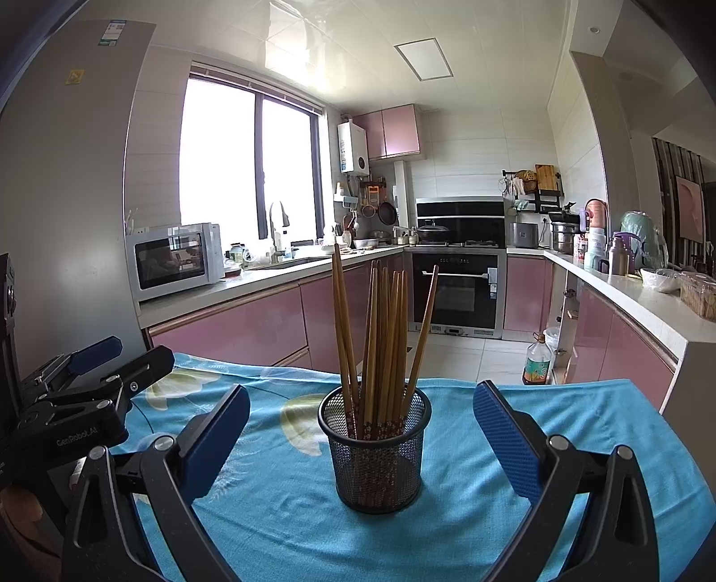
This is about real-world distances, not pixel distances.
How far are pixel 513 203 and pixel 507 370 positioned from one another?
1634mm

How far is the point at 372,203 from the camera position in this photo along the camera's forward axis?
2.798 meters

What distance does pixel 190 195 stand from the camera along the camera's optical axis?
129.0cm

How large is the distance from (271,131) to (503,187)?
2.218 m

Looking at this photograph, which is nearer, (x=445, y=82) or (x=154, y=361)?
(x=154, y=361)

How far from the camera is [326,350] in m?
1.493

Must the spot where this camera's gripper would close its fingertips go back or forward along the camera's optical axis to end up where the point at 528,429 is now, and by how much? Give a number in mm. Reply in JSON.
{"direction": "back", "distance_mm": 57}

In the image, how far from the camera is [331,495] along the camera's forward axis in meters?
0.220

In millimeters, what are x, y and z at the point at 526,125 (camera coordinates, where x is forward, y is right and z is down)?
(1935, 1699, -1876)

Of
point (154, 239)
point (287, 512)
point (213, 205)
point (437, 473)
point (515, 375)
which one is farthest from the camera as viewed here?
point (515, 375)

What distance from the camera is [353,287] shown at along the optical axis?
5.587 feet

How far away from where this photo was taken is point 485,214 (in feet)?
7.700

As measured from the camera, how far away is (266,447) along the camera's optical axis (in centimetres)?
28.8

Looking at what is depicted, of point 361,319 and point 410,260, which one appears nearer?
point 361,319

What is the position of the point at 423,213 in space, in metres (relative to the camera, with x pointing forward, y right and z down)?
(2.661, 0.654, -0.990)

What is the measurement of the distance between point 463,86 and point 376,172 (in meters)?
1.408

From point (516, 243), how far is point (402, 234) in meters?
1.176

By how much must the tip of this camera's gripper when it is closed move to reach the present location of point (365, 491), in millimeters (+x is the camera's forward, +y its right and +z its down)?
(63, 4, 115)

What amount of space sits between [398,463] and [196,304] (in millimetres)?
841

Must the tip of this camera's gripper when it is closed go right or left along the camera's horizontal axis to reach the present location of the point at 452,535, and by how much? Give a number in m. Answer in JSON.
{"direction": "right", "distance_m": 0.076}

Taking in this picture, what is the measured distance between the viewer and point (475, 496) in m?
0.197

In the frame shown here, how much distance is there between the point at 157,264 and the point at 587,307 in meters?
1.689

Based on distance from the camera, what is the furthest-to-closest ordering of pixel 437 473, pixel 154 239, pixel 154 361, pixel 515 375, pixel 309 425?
pixel 515 375 → pixel 154 239 → pixel 309 425 → pixel 437 473 → pixel 154 361

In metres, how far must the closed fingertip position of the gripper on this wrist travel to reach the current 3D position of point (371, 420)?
0.114

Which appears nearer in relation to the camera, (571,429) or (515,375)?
(571,429)

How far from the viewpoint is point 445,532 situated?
0.545 ft

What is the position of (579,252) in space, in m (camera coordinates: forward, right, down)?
(1.272, 1.366, -0.355)
